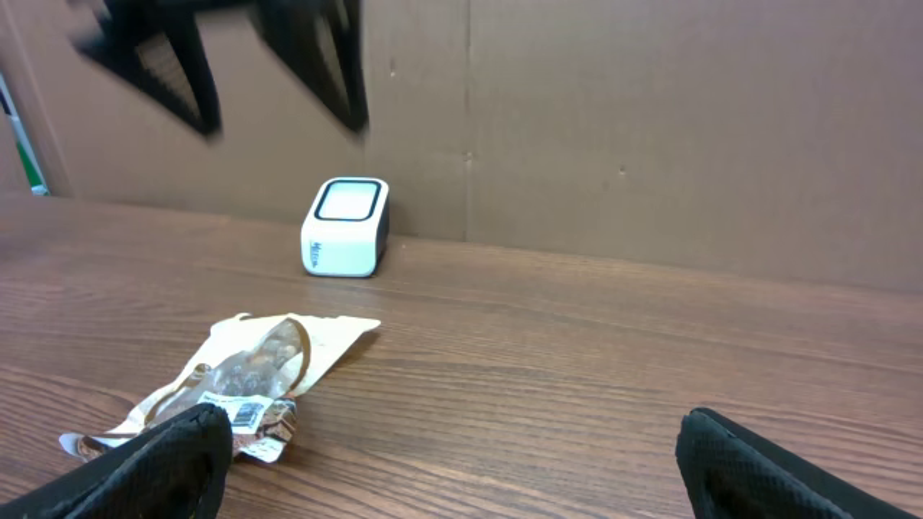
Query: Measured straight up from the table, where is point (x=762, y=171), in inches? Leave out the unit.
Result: 5.1
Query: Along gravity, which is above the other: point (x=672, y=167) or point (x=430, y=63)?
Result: point (x=430, y=63)
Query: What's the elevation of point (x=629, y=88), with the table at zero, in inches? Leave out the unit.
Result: 8.4
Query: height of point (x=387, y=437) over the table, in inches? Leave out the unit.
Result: 0.0
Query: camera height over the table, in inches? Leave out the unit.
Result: 10.3
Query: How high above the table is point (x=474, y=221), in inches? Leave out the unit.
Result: 1.2
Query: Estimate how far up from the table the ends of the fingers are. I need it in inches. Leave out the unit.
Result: 7.5
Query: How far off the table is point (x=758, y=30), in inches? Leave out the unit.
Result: 10.8
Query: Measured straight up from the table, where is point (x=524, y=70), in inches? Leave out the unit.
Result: 9.0
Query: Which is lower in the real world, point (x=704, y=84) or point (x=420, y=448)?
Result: point (x=420, y=448)
